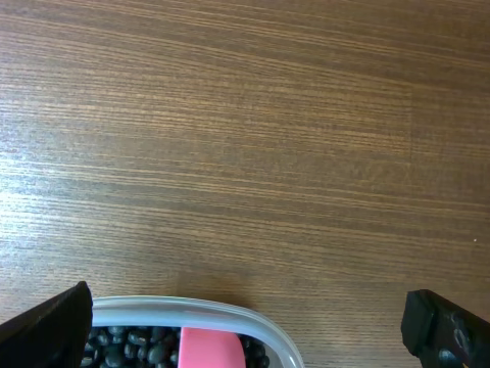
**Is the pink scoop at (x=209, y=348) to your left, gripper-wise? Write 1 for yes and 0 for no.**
1

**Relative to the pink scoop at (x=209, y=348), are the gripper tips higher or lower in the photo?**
higher

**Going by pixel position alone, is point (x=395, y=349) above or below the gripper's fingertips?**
below

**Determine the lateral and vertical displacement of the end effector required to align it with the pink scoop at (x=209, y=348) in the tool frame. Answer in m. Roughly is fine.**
0.02 left, 0.08 down

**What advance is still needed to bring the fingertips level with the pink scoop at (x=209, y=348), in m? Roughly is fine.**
0.05

